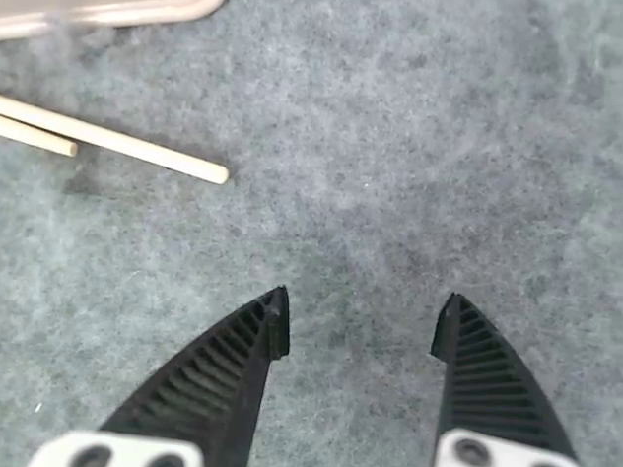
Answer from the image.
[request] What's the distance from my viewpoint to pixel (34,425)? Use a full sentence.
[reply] The depth of pixel (34,425) is 14.0 cm.
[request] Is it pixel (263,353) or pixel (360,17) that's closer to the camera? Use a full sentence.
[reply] From the camera's viewpoint, the closer of pixel (263,353) and pixel (360,17) is pixel (263,353).
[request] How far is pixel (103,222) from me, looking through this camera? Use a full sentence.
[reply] Looking through the camera, pixel (103,222) is about 14.4 cm away.
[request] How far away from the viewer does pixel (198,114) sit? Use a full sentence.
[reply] From the viewpoint of this photo, pixel (198,114) is 14.7 cm away.
